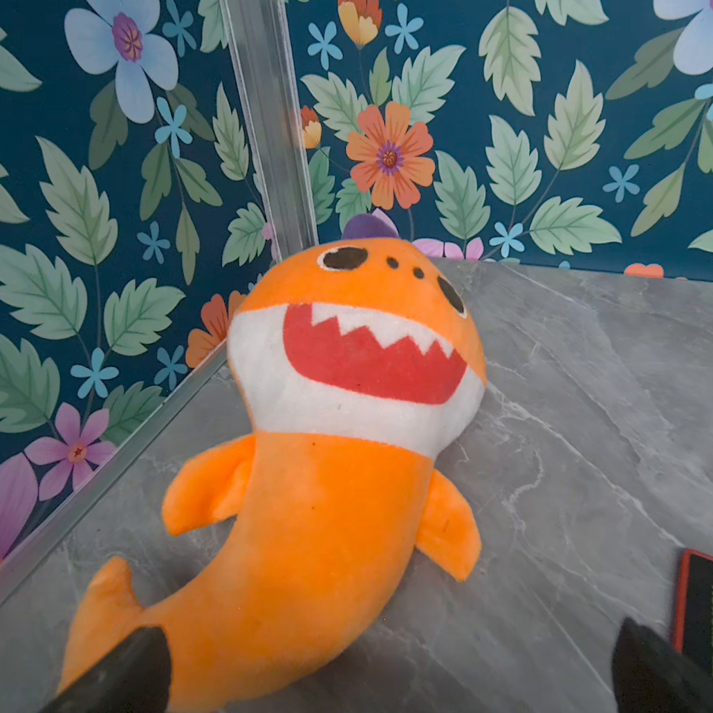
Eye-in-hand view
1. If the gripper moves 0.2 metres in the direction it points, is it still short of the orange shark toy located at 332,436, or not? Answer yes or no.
no
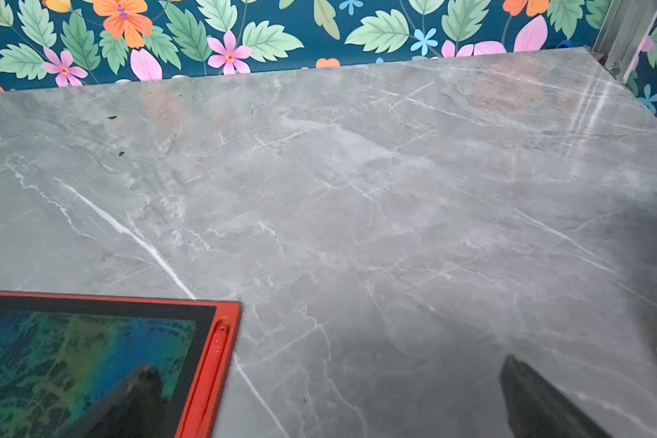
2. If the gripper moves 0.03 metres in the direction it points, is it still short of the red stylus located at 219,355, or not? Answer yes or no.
yes
